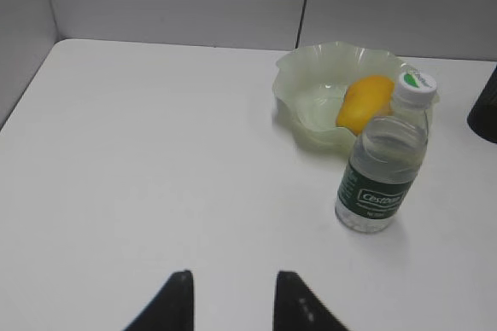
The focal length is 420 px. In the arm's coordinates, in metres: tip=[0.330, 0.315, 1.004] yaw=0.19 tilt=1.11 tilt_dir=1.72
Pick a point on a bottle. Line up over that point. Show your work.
Bottle: at (382, 170)
Going straight down, the gripper lands: below the image
Gap right in the image ≈ 0.150 m
Gap up in the image ≈ 0.214 m
Image right, in the arm's axes = (cos(yaw), sin(yaw)) = (cos(0.19), sin(0.19)) = (0.982, 0.189)
Image up, in the arm's axes = (-sin(yaw), cos(yaw)) = (-0.189, 0.982)
Move = gap right * image right + gap up * image up = 0.150 * (0.982, 0.189) + 0.214 * (-0.189, 0.982) = (0.107, 0.238) m
Target = tip + move = (0.330, 0.315) + (0.107, 0.238) = (0.437, 0.553) m
Distance to move = sqrt(0.107^2 + 0.238^2) = 0.261 m
Lined up already (within 0.02 m)? 0.261 >= 0.02, so no
